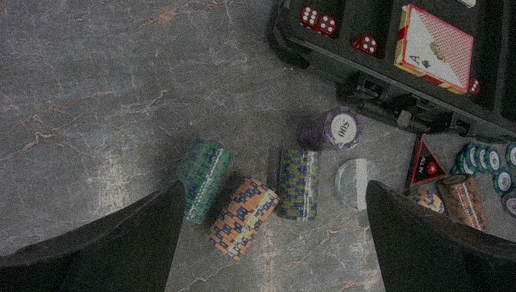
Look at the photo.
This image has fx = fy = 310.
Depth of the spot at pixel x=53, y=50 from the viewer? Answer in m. That's 0.278 m.
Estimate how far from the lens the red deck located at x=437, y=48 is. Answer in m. 0.306 m or so.
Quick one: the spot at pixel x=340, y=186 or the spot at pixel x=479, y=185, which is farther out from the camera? I'd go with the spot at pixel x=479, y=185.
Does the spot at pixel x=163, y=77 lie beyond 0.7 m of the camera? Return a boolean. False
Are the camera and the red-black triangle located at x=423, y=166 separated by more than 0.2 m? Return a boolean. True
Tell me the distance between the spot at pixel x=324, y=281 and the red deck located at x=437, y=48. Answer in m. Roughly 0.272 m.
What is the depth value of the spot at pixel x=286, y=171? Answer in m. Looks like 0.302 m.
